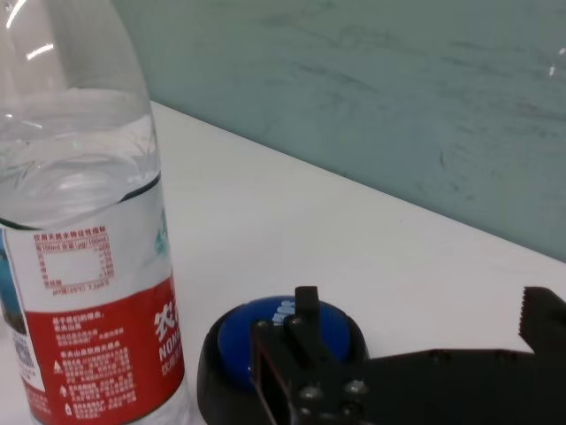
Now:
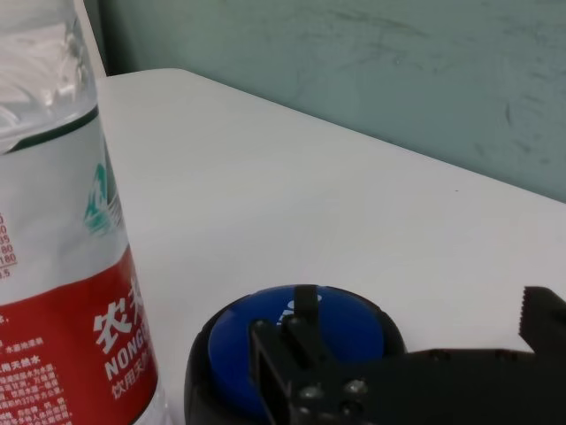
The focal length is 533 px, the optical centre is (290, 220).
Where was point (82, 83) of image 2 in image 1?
[155, 155]
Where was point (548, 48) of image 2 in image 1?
[473, 109]
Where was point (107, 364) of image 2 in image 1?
[160, 349]
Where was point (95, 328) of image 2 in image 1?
[155, 323]
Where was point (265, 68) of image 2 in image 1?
[233, 106]
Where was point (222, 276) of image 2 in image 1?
[215, 291]
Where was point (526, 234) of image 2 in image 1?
[455, 257]
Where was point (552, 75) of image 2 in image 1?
[475, 130]
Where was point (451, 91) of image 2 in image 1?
[396, 138]
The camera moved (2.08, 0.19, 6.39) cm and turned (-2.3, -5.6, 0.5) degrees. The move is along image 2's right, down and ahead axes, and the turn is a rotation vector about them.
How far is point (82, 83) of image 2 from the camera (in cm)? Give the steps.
In image 1: (155, 155)
Lens distortion: small
With the camera's turn undone = (155, 155) rotated by (2.3, 5.6, -0.5) degrees = (208, 136)
Shift in x = 208 - 82 = 126 px
Pixels from centre = 208 - 290 = -82 px
Depth = (focal length × move right - pixels from centre × move ahead) / shift = (533 × 2.08 - (-82) × 6.39) / 126 = (1108.64 - (-523.98)) / 126 = 1632.62 / 126 = 13.0 cm
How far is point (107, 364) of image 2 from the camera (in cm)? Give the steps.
In image 1: (160, 349)
Lens distortion: small
With the camera's turn undone = (160, 349) rotated by (2.3, 5.6, -0.5) degrees = (216, 325)
Shift in x = 216 - 107 = 109 px
Pixels from centre = 216 - 290 = -74 px
Depth = (focal length × move right - pixels from centre × move ahead) / shift = (533 × 2.08 - (-74) × 6.39) / 109 = (1108.64 - (-472.86)) / 109 = 1581.5 / 109 = 14.5 cm
